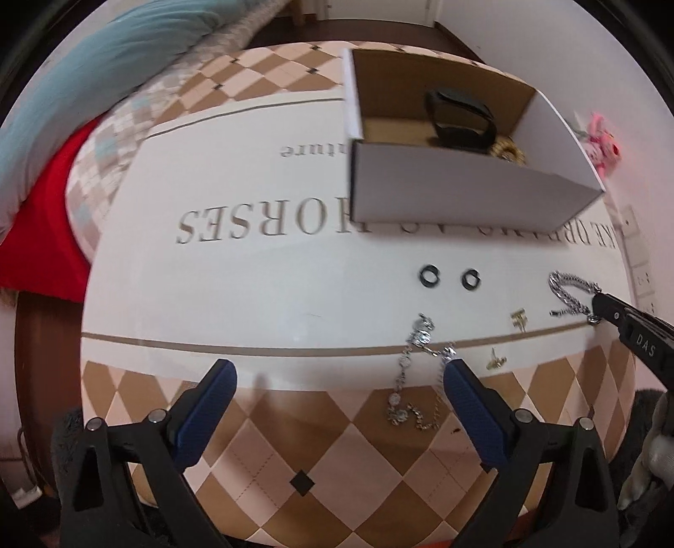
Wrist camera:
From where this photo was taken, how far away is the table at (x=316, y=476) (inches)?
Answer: Looks like 5 in.
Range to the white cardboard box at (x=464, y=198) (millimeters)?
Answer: The white cardboard box at (x=464, y=198) sits about 133 mm away.
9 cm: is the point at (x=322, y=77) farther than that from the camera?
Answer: yes
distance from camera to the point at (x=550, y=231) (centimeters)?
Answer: The point at (x=550, y=231) sits about 16 cm away.
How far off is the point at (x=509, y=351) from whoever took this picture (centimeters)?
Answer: Around 14 cm.
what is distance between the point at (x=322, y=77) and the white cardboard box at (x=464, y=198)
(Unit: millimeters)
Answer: It's about 220 mm.
